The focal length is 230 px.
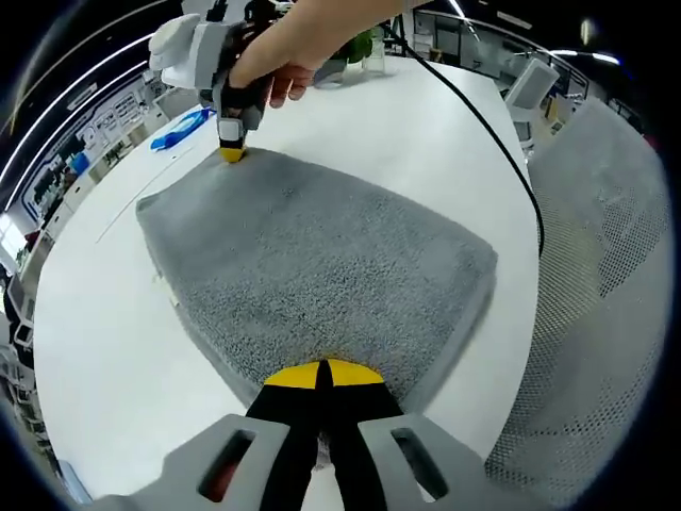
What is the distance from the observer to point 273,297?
130mm

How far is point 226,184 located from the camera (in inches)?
8.38

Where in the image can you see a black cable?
(509, 158)

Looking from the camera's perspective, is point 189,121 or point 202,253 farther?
point 189,121

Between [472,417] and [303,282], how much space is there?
0.139 metres

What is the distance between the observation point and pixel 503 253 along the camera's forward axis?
6.00 inches

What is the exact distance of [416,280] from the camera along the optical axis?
0.127 meters

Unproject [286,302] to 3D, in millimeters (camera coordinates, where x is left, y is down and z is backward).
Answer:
(27, 25, -127)

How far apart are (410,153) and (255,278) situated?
0.732ft

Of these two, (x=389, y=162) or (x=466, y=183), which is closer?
(x=466, y=183)

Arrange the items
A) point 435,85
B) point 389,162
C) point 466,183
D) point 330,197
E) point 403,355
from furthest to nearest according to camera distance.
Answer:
point 435,85, point 389,162, point 466,183, point 330,197, point 403,355

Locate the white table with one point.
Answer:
(96,319)

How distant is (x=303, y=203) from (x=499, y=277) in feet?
0.558

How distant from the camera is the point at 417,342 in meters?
0.107

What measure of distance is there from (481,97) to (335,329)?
2.564 feet

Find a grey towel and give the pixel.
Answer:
[319, 266]

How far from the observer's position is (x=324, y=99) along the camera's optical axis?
1.319 ft

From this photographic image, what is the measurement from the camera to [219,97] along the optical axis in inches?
5.49

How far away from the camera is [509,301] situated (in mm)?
130

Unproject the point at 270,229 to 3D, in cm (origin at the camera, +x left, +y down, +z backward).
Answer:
(4.8, -2.2, -16.6)

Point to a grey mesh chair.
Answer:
(607, 277)
